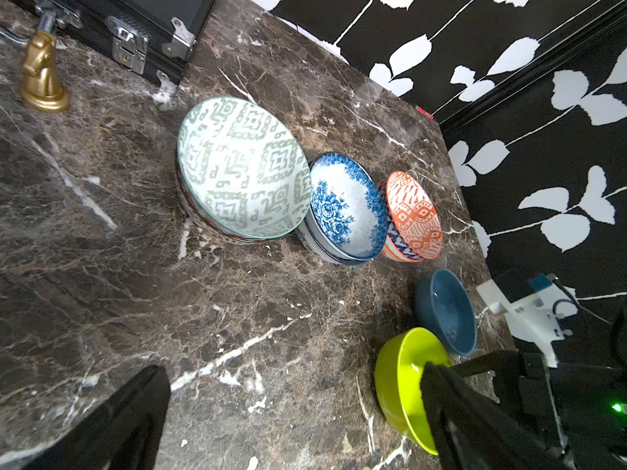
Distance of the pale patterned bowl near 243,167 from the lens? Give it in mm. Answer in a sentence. From where the picture was taken, the pale patterned bowl near 243,167 is about 254 millimetres away.
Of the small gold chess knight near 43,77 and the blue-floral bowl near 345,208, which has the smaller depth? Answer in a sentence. Between the small gold chess knight near 43,77 and the blue-floral bowl near 345,208, the one that comes first in depth is the small gold chess knight.
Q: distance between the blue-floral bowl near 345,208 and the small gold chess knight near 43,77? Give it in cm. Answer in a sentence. A straight line from the blue-floral bowl near 345,208 to the small gold chess knight near 43,77 would be 29 centimetres long.
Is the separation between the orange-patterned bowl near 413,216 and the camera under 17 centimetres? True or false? False
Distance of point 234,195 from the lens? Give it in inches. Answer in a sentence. Measured from the camera, point 234,195 is 10 inches away.
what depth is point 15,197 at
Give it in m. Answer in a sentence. From the lens, point 15,197 is about 0.17 metres away.
